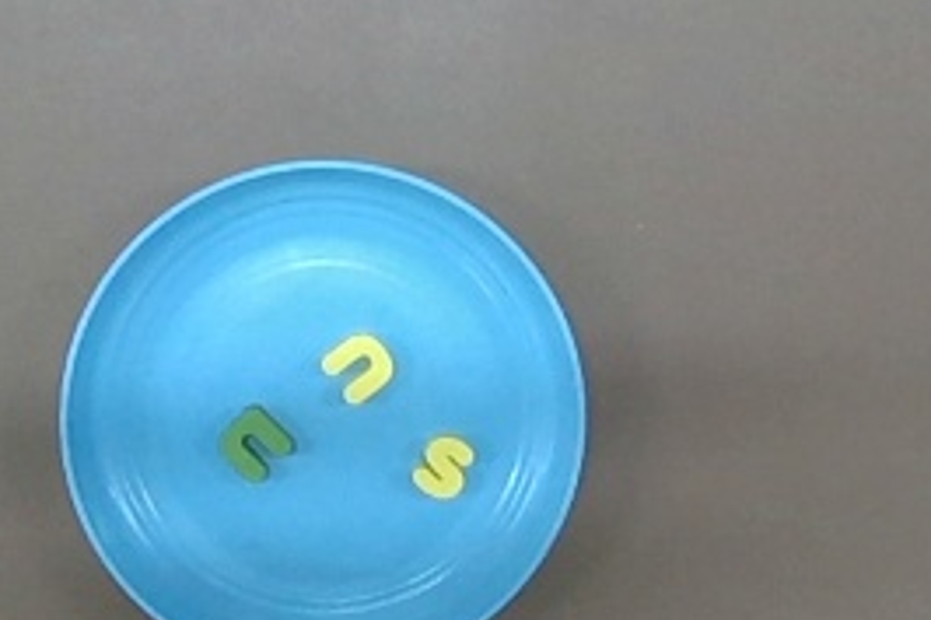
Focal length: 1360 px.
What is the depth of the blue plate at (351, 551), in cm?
51.5
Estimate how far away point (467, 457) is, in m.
0.528
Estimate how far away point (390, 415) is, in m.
0.530
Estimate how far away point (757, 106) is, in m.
0.537
